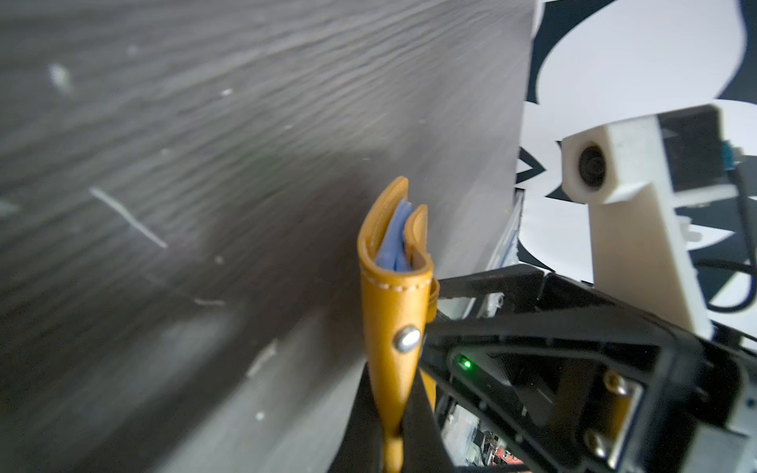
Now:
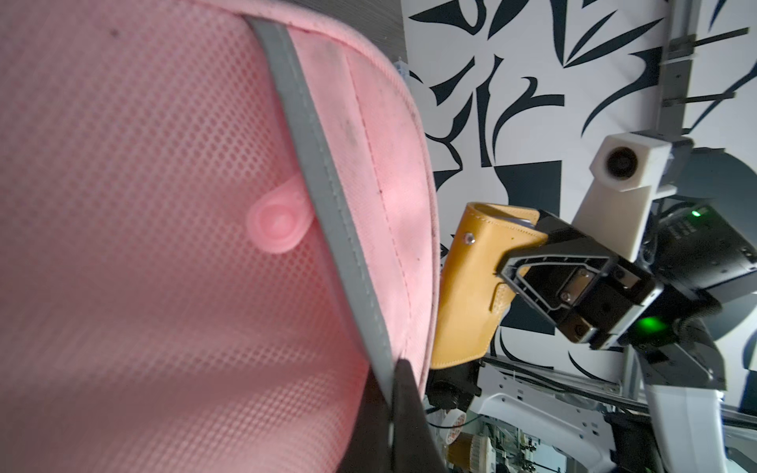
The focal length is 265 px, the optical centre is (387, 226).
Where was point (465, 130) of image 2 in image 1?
out of view
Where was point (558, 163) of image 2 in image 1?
out of view
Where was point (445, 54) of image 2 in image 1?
out of view
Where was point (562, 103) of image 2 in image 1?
out of view
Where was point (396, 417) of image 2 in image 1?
on the gripper
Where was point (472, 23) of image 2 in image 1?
out of view
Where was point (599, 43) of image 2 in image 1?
out of view
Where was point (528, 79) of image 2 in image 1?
out of view
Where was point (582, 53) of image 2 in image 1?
out of view
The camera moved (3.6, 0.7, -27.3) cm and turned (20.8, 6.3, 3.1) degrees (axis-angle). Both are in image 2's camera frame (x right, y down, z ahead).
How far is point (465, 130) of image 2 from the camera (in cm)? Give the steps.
Match in image 1: out of view, so can't triangulate
Estimated depth: about 61.7 cm
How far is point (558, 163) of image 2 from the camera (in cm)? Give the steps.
Match in image 1: out of view, so can't triangulate
Estimated depth: about 55.6 cm
